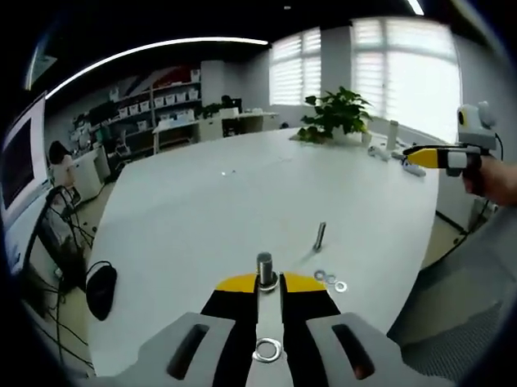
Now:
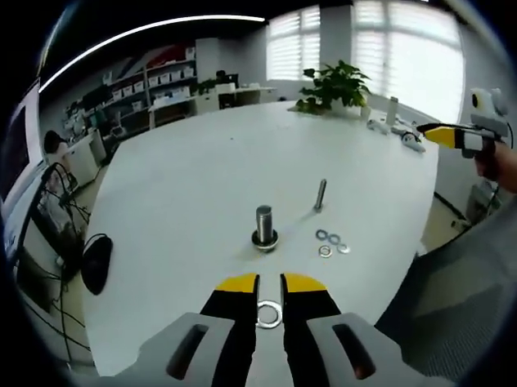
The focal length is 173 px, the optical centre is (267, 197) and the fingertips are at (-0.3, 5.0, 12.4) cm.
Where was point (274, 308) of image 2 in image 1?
[273, 344]
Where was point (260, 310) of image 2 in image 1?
[259, 346]
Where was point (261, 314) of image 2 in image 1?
[260, 350]
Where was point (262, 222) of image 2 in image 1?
[262, 268]
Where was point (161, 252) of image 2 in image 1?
[165, 286]
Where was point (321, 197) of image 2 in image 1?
[320, 237]
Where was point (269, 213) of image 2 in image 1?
[269, 260]
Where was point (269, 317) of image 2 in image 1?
[268, 352]
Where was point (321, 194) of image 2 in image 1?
[320, 235]
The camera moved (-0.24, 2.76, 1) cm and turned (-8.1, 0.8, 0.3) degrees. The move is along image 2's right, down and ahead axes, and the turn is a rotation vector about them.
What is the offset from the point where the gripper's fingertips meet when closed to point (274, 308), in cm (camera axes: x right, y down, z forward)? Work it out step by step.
Match in image 1: (273, 344)
Lens distortion: too large to triangulate
Depth by eye ~ 16.7 cm
Right of the camera ~ 0.7 cm
Down from the camera ~ 12.6 cm
Offset = (right, down, depth) - fingertips = (0.7, 12.6, 16.7) - (-0.3, 5.0, 12.4) = (1.0, 7.6, 4.3) cm
Between the fingers? no
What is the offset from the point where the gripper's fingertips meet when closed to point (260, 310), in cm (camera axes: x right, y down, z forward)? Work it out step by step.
Match in image 1: (259, 346)
Lens distortion: too large to triangulate
Depth by eye ~ 16.5 cm
Right of the camera ~ -0.8 cm
Down from the camera ~ 12.7 cm
Offset = (right, down, depth) - fingertips = (-0.8, 12.7, 16.5) - (-0.3, 5.0, 12.4) = (-0.5, 7.7, 4.1) cm
Between the fingers? no
